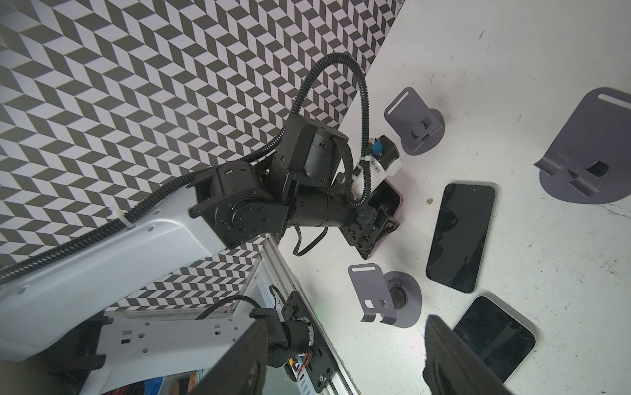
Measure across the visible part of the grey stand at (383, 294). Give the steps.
True size ≈ 11.0 cm
Opposite edges: (355, 290), (421, 300)
Size in the image = √((421 - 355)² + (300 - 290)²) = 67 px
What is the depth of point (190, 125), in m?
0.461
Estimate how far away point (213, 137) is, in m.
0.495
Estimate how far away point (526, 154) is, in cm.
30.2
